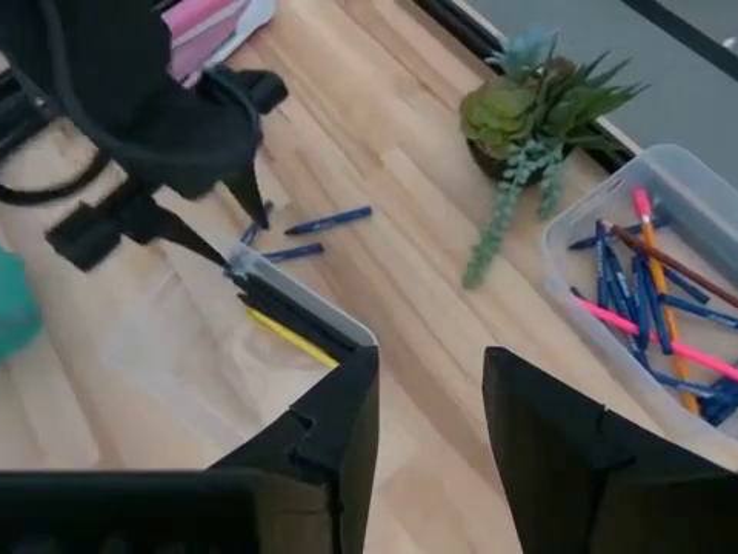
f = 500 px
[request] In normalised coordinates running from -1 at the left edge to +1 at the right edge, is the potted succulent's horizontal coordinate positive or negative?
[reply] positive
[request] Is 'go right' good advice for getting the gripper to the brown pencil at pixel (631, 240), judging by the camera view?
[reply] yes
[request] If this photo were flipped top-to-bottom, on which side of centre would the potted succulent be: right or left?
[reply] right
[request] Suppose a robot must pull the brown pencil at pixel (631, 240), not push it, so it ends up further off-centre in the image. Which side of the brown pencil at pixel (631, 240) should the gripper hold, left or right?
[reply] right
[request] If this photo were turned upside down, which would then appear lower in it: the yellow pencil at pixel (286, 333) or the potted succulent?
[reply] the potted succulent
